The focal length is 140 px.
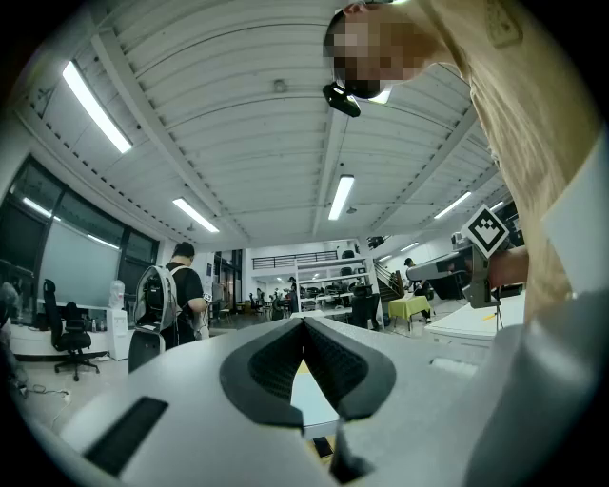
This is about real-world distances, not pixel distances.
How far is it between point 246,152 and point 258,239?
294.4cm

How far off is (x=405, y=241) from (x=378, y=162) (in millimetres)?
4149

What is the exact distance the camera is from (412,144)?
165.9 cm

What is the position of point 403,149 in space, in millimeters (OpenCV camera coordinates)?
(1576, -1527, 1785)

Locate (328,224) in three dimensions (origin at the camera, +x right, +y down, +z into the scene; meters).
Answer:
(0.685, -0.616, 4.106)

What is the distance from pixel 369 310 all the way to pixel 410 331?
1790 millimetres

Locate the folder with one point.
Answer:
(311, 400)

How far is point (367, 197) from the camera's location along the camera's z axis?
3.011 m

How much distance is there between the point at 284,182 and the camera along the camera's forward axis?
92.27 inches

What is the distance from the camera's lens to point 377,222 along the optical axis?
4.223 meters

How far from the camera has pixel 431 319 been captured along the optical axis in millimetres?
2872

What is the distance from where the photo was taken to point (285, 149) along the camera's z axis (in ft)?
5.716

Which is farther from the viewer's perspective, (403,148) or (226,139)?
(403,148)

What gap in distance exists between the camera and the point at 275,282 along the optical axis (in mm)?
5778

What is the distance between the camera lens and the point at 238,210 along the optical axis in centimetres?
293.6

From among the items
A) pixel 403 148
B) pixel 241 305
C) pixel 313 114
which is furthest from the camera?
pixel 241 305

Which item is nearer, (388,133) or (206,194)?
(388,133)

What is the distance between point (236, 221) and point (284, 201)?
139.8 centimetres
